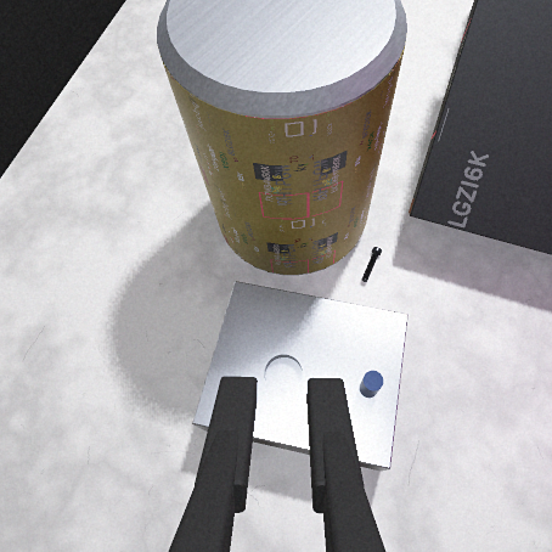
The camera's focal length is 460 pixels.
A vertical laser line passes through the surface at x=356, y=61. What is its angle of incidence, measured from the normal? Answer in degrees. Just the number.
0
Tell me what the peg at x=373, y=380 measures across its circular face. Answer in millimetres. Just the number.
7
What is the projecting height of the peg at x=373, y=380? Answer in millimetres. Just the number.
14
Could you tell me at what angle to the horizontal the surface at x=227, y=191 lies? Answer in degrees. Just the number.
90
